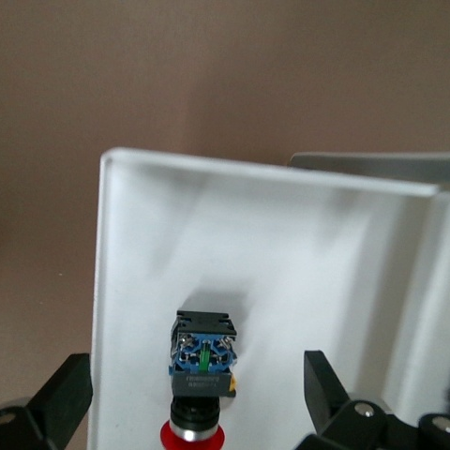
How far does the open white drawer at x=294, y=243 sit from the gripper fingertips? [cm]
9.9 centimetres, roughly.

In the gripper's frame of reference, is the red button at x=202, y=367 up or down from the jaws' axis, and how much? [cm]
In the gripper's own frame, the vertical correction needed to align with the red button at x=202, y=367 is 2.5 centimetres down.

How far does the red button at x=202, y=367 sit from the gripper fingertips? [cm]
4.7 centimetres, roughly.

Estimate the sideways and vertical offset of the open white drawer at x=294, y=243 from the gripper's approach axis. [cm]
It's 5.7 centimetres to the right and 4.1 centimetres up in the gripper's frame.

